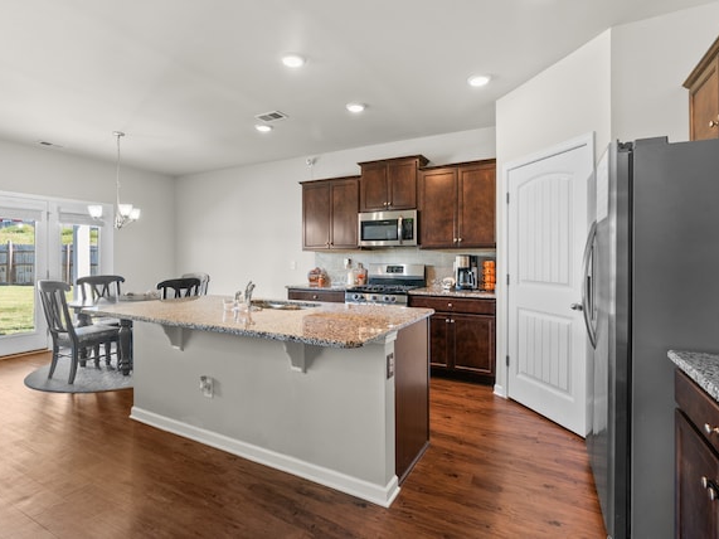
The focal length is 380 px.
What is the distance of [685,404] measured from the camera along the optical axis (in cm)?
131

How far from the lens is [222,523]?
1.81 metres

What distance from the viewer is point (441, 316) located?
384cm

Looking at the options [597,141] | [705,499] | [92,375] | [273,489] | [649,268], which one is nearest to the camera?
[705,499]

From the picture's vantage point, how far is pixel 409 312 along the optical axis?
248 centimetres

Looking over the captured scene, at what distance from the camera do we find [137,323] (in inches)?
114

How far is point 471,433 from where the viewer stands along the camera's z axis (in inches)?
106

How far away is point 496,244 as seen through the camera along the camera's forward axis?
11.9 ft

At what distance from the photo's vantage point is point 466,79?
123 inches

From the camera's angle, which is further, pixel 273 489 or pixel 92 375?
pixel 92 375

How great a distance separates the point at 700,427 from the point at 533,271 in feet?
6.49

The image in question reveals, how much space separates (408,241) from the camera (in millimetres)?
4324

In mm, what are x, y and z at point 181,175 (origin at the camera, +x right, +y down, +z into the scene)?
(-3118, -1650, 6768)

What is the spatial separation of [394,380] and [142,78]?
3.08 meters

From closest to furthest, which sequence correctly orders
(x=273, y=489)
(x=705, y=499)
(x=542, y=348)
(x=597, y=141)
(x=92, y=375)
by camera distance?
1. (x=705, y=499)
2. (x=273, y=489)
3. (x=597, y=141)
4. (x=542, y=348)
5. (x=92, y=375)

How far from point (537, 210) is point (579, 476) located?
1.87 metres

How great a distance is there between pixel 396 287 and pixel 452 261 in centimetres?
76

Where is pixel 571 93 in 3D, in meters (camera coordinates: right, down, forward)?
(1.52, -1.26, 2.72)

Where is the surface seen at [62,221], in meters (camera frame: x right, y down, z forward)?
(-4.07, -0.66, 5.29)

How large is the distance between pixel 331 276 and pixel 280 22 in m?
3.41

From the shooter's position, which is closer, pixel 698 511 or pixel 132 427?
pixel 698 511

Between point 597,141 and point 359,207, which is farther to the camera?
point 359,207

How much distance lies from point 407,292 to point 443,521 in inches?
95.1
